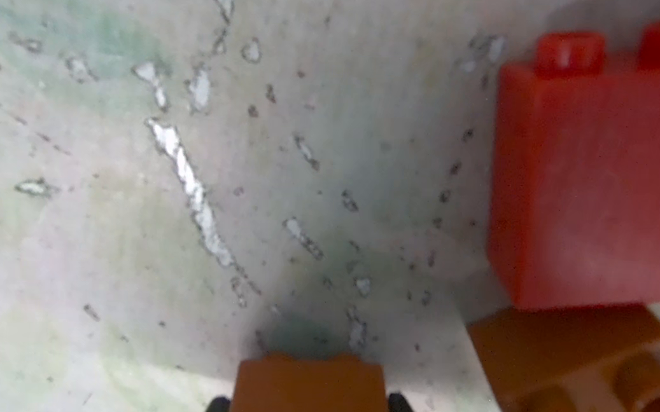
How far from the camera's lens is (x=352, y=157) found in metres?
0.08

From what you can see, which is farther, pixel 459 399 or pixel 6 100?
pixel 459 399

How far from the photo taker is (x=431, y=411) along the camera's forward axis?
0.11m

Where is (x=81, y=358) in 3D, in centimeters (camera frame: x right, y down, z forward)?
(-6.1, 3.5, 10.5)

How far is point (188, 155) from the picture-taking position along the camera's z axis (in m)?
0.08

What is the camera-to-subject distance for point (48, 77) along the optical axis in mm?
75

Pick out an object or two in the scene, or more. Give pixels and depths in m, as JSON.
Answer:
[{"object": "brown brick", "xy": [310, 393], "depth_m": 0.089}, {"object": "mat", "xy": [13, 103], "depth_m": 0.077}, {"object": "red brick", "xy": [620, 181], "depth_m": 0.069}]

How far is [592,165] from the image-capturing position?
0.07 m

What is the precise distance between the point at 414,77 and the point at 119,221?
0.214 ft

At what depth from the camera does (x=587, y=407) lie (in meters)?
0.09

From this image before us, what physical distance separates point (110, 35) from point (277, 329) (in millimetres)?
67

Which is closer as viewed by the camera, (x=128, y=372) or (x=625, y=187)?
(x=625, y=187)

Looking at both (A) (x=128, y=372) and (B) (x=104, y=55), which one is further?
(A) (x=128, y=372)

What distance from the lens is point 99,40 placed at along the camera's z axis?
72 mm

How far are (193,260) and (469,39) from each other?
0.07 m

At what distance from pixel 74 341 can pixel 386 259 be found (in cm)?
7.6

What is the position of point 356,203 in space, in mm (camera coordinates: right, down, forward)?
(5, -1, 87)

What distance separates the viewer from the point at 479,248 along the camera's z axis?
92 millimetres
